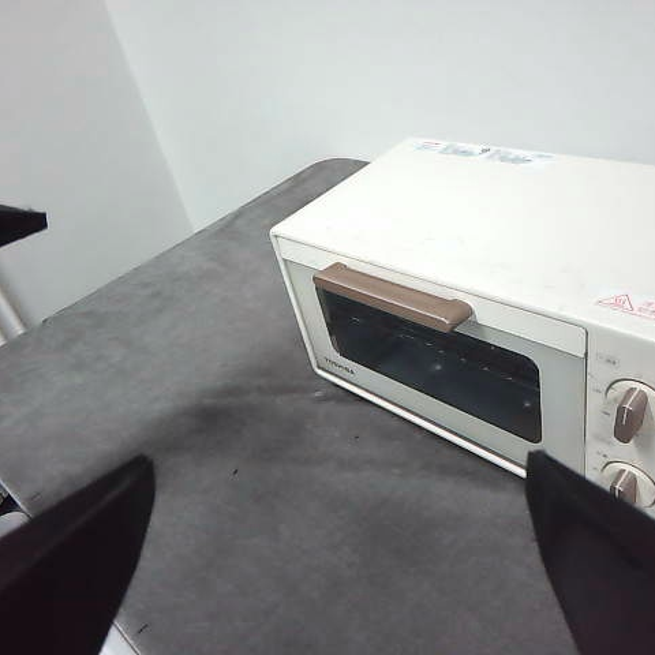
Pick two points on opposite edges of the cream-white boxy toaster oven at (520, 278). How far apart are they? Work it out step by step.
True size ≈ 27.2 cm
Edge pixels: (498, 464), (536, 154)
Size in the image = √((536 − 498)² + (464 − 154)²) = 312 px
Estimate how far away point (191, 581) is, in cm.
51.4
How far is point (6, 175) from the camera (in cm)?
145.7
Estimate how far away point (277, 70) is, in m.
1.162
